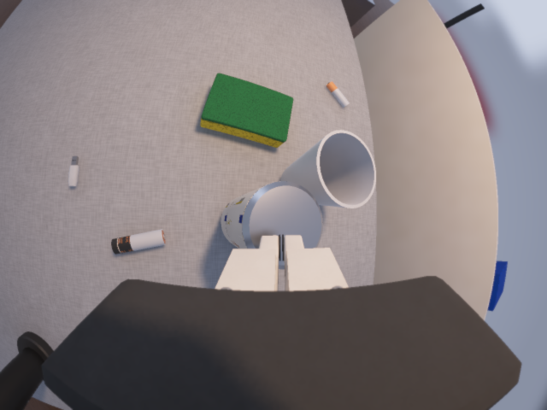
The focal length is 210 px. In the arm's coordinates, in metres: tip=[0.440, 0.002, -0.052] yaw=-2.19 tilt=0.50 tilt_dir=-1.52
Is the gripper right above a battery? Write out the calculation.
Battery: pixel (138, 242)
Spot straight below the gripper: (272, 240)
Error right in the picture ≈ -0.118 m
Error up in the picture ≈ -0.012 m
Picture right, in the arm's axes = (cos(yaw), sin(yaw)) = (cos(-2.19), sin(-2.19)) = (-0.580, -0.814)
Picture up, in the arm's axes = (-sin(yaw), cos(yaw)) = (0.814, -0.580)
Move = error right * picture right + error up * picture up = -0.118 * (-0.580, -0.814) + (-0.012) * (0.814, -0.580) = (0.059, 0.103) m
New position = tip + move = (0.440, 0.002) + (0.059, 0.103) = (0.499, 0.105) m
Length of the move = sqrt(0.059^2 + 0.103^2) = 0.119 m
Lined up (within 0.02 m)? 0.119 >= 0.02, so no
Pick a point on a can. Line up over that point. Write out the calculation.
Can: pixel (273, 216)
Spot straight below the gripper: (272, 240)
Error right in the picture ≈ 0.001 m
Error up in the picture ≈ 0.016 m
Picture right, in the arm's axes = (cos(yaw), sin(yaw)) = (cos(-2.19), sin(-2.19)) = (-0.580, -0.814)
Picture up, in the arm's axes = (-sin(yaw), cos(yaw)) = (0.814, -0.580)
Move = error right * picture right + error up * picture up = 0.001 * (-0.580, -0.814) + 0.016 * (0.814, -0.580) = (0.012, -0.010) m
New position = tip + move = (0.440, 0.002) + (0.012, -0.010) = (0.452, -0.008) m
Length of the move = sqrt(0.012^2 + (-0.010)^2) = 0.016 m
Lined up already (within 0.02 m)? 0.016 < 0.02, so yes
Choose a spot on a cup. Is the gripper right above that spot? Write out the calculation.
Cup: pixel (337, 170)
Spot straight below the gripper: (272, 240)
Error right in the picture ≈ 0.115 m
Error up in the picture ≈ 0.073 m
Picture right, in the arm's axes = (cos(yaw), sin(yaw)) = (cos(-2.19), sin(-2.19)) = (-0.580, -0.814)
Picture up, in the arm's axes = (-sin(yaw), cos(yaw)) = (0.814, -0.580)
Move = error right * picture right + error up * picture up = 0.115 * (-0.580, -0.814) + 0.073 * (0.814, -0.580) = (-0.007, -0.136) m
New position = tip + move = (0.440, 0.002) + (-0.007, -0.136) = (0.433, -0.134) m
Length of the move = sqrt((-0.007)^2 + (-0.136)^2) = 0.136 m
Lined up (within 0.02 m)? 0.136 >= 0.02, so no
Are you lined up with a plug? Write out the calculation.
Plug: pixel (73, 172)
Spot straight below the gripper: (272, 240)
Error right in the picture ≈ -0.216 m
Error up in the picture ≈ 0.069 m
Picture right, in the arm's axes = (cos(yaw), sin(yaw)) = (cos(-2.19), sin(-2.19)) = (-0.580, -0.814)
Picture up, in the arm's axes = (-sin(yaw), cos(yaw)) = (0.814, -0.580)
Move = error right * picture right + error up * picture up = -0.216 * (-0.580, -0.814) + 0.069 * (0.814, -0.580) = (0.181, 0.136) m
New position = tip + move = (0.440, 0.002) + (0.181, 0.136) = (0.621, 0.138) m
Length of the move = sqrt(0.181^2 + 0.136^2) = 0.226 m
Lined up (within 0.02 m)? 0.226 >= 0.02, so no
